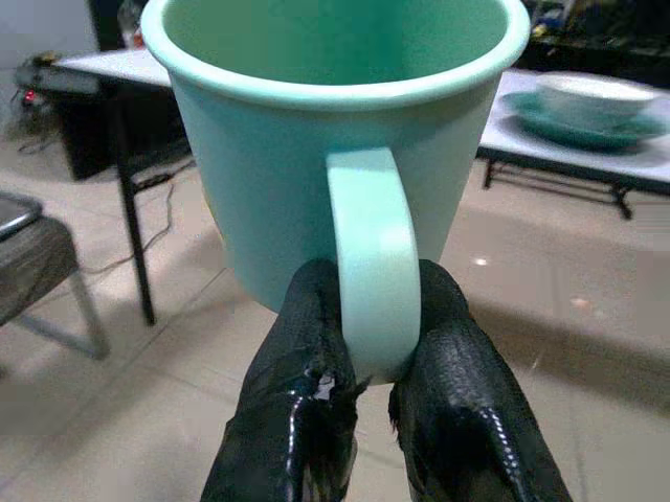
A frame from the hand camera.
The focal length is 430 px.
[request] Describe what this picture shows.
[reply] A black two-fingered gripper holds a light green mug by its handle above a tiled floor, with tables and a white bowl on a green plate in the background.
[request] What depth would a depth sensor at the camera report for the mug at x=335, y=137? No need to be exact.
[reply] about 3 inches
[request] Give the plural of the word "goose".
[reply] Geese
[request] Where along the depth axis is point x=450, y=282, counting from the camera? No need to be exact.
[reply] about 3 inches
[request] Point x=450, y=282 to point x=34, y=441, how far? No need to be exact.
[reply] about 43 inches
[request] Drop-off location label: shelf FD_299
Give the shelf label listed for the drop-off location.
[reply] Shelf FD_299
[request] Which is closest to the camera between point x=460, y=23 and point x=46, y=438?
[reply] point x=460, y=23
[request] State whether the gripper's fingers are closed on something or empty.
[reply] The fingers are closed on something.
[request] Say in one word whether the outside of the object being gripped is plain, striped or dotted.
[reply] Plain
